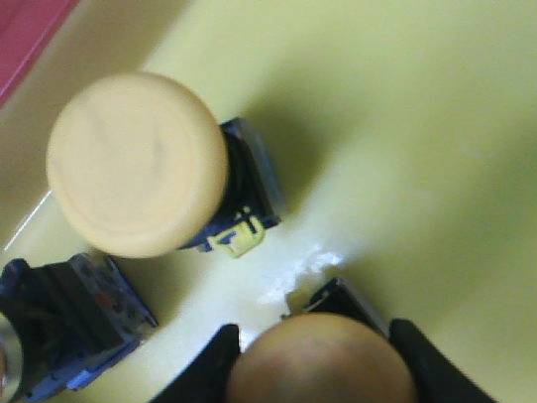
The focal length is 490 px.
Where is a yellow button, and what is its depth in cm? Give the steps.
Position in the image: (137, 164)
Endpoints: (72, 99), (200, 227)
Size in pixels = √((200 - 72)² + (227 - 99)²) = 181 px
True size ≈ 3.8 cm
Distance = focal length × true size / size in pixels = 490 × 3.8 / 181 = 10.3 cm
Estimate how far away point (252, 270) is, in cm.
17.4
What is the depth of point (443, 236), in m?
0.16
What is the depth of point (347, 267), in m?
0.17
